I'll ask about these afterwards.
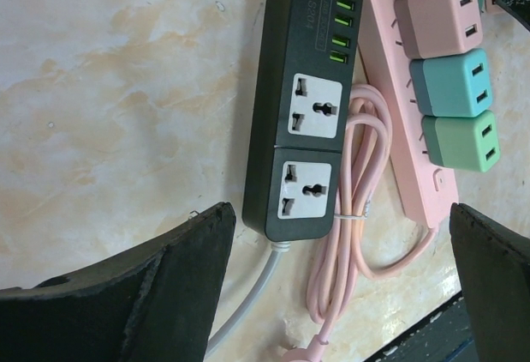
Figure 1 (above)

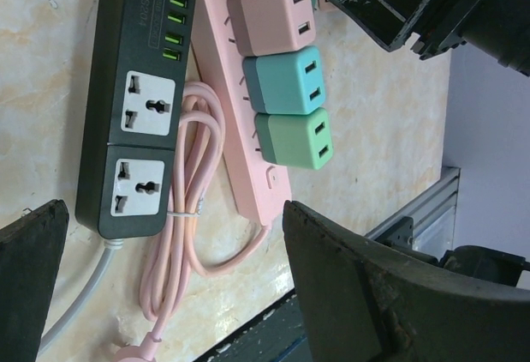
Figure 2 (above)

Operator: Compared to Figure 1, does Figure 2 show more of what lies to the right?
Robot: yes
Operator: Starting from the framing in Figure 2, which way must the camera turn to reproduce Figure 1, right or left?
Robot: left
